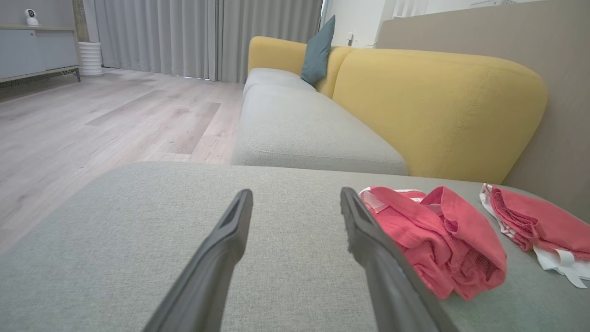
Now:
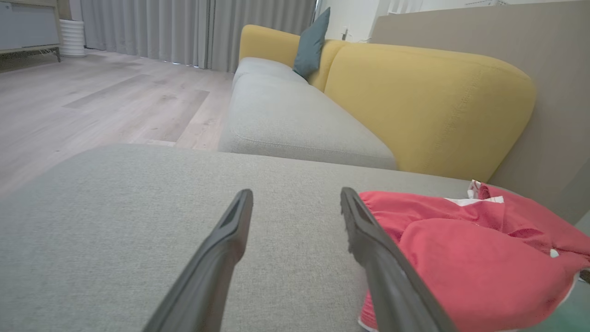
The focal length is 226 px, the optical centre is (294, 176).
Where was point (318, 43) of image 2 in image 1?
[324, 51]
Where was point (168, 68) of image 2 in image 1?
[181, 82]
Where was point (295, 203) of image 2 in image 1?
[308, 214]
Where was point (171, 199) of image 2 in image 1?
[193, 214]
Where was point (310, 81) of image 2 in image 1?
[318, 88]
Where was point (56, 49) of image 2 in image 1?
[76, 69]
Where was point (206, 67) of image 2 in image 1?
[217, 79]
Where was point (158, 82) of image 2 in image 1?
[172, 97]
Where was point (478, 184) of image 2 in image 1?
[490, 187]
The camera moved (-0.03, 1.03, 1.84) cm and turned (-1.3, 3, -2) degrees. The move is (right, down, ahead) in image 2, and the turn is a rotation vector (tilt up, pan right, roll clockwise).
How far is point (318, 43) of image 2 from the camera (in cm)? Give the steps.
Same point in image 1: (324, 51)
Lens distortion: small
With the camera's turn undone = (324, 51) rotated by (1.3, -3, 2) degrees = (317, 46)
Disparity in y = 46 - 43 = 3 px, too small to triangulate
Depth by eye ≈ 168.6 cm
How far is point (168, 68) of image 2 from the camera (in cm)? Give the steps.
Same point in image 1: (181, 82)
Lens distortion: small
With the camera's turn undone = (181, 82) rotated by (1.3, -3, 2) degrees = (168, 69)
Disparity in y = 69 - 68 = 1 px, too small to triangulate
Depth by eye ≈ 280.3 cm
